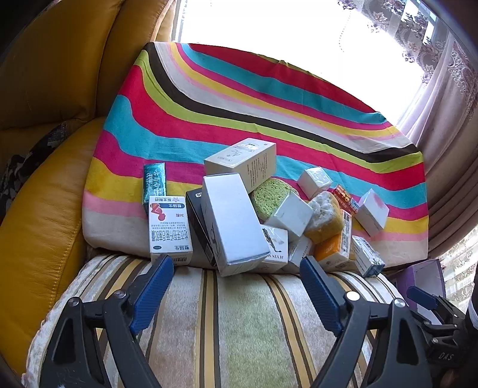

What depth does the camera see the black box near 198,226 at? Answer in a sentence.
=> It's 19 cm away.
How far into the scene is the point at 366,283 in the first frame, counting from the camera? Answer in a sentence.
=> It's roughly 17 cm from the lens.
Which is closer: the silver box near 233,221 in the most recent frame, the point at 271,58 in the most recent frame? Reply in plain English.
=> Should be the silver box near 233,221 in the most recent frame.
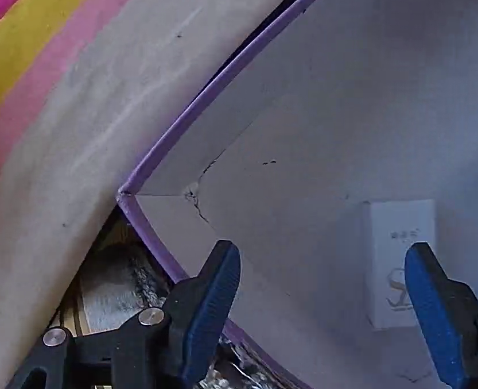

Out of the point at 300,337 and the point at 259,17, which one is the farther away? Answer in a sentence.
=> The more distant is the point at 300,337.
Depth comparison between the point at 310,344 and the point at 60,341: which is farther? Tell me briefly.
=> The point at 310,344.
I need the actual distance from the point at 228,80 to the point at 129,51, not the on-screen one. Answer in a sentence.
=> That's roughly 5 cm.
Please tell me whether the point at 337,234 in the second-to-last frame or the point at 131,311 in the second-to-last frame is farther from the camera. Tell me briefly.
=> the point at 337,234 in the second-to-last frame
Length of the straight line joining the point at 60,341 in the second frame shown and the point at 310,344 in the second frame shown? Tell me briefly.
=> About 16 cm, straight-line.
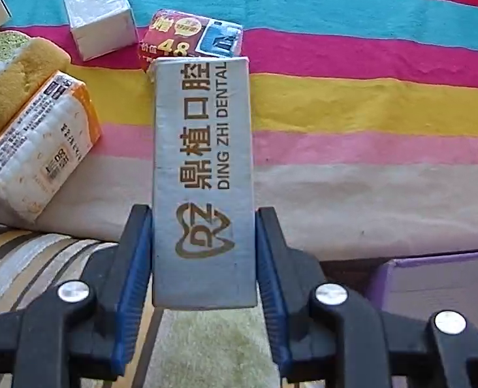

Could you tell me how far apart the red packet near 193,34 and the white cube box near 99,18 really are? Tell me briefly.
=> 6 cm
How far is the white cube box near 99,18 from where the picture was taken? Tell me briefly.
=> Somewhere near 23 cm.
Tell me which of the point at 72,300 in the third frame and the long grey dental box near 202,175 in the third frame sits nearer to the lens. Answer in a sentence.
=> Pretty sure it's the point at 72,300 in the third frame.
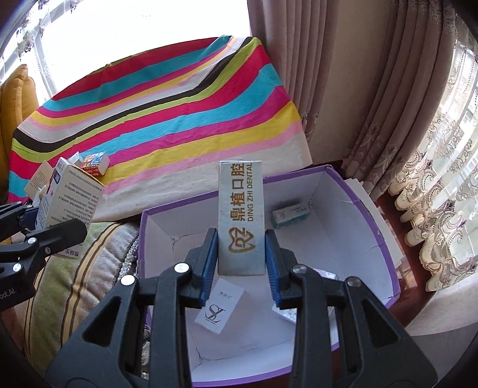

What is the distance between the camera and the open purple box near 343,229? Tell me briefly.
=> Depth: 27 cm.
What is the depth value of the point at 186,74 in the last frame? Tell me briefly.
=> Roughly 52 cm.
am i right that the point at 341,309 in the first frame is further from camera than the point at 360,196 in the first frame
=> no
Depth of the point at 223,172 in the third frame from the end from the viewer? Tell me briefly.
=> Looks like 24 cm.
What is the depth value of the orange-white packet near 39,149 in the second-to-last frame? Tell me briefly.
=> Around 18 cm.
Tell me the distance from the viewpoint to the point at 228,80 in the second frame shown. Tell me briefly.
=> Looks like 15 cm.
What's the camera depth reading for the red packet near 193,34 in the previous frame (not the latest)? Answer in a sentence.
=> Its depth is about 23 cm.
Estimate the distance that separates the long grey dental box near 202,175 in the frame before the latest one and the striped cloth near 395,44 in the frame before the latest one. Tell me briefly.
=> ~23 cm
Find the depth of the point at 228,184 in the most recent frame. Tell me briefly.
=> 12 cm.
